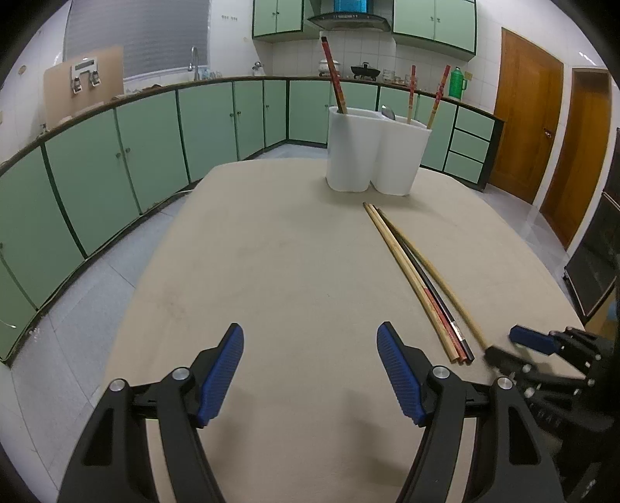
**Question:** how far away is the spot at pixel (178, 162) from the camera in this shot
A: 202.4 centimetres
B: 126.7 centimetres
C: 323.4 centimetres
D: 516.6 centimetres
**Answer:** B: 126.7 centimetres

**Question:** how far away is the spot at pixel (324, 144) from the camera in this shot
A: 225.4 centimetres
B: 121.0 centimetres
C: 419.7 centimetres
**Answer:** A: 225.4 centimetres

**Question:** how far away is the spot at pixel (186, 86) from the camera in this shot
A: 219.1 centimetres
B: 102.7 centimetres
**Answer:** B: 102.7 centimetres

